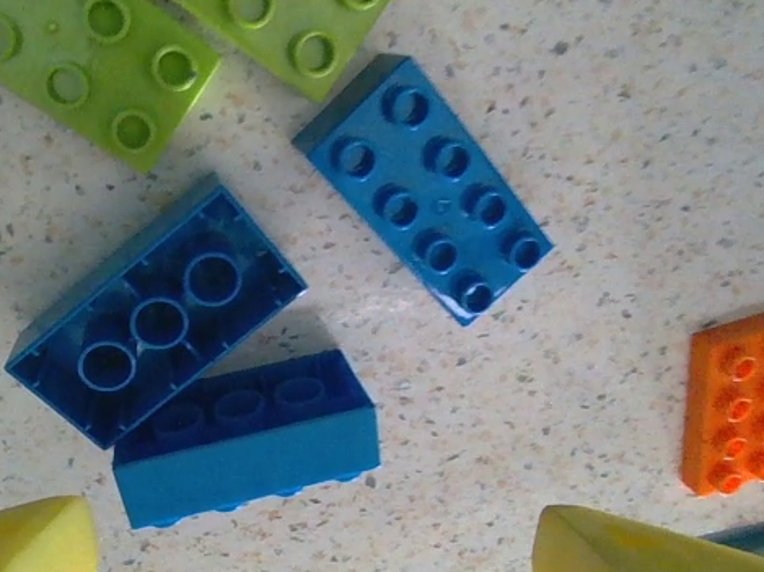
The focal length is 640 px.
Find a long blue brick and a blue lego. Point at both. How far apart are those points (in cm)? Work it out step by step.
Long blue brick: pixel (277, 429), depth ≈ 15.2 cm
Blue lego: pixel (390, 144), depth ≈ 14.4 cm
Gap in the image plane ≈ 7.1 cm
Depth gap = 15.2 - 14.4 = 0.8 cm
Distance = sqrt(gap in the image plane^2 + depth gap^2) = sqrt(7.1^2 + 0.8^2) = 7.1 cm
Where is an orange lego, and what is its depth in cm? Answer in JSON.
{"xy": [740, 360], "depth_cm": 20.4}
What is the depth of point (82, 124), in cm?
13.6
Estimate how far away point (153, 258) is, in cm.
14.5
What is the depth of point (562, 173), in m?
0.177
